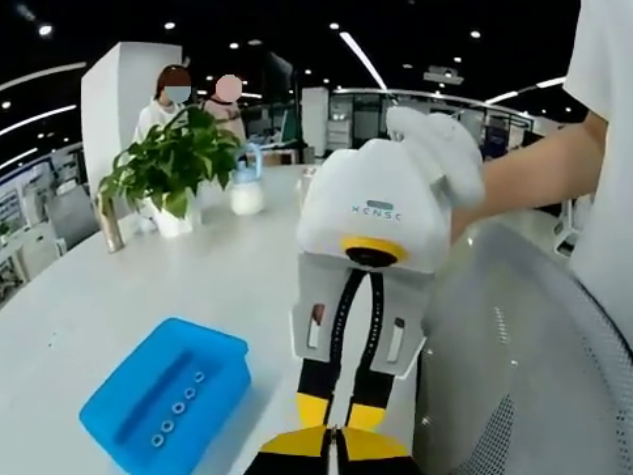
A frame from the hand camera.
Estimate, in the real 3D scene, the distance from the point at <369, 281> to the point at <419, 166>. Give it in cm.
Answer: 33.9 centimeters.
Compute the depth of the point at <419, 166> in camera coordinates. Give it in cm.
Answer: 10.9 centimeters.
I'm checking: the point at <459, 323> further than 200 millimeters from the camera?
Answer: Yes.
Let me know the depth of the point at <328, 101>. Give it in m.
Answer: 5.449 meters.
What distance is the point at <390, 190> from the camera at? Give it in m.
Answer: 0.106 meters.
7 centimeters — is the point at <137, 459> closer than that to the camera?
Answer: No.
